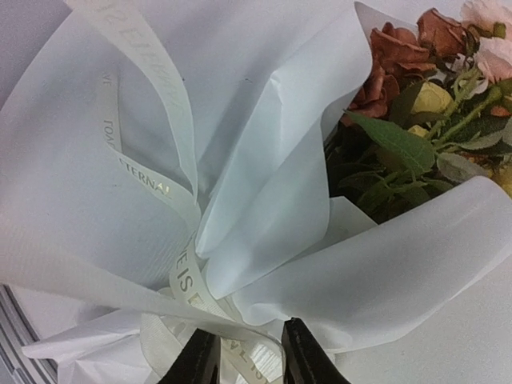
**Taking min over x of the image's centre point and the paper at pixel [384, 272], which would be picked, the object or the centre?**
the centre

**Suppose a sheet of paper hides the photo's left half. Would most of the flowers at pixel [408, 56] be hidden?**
no

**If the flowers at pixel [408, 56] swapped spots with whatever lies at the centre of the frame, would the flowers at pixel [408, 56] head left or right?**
left

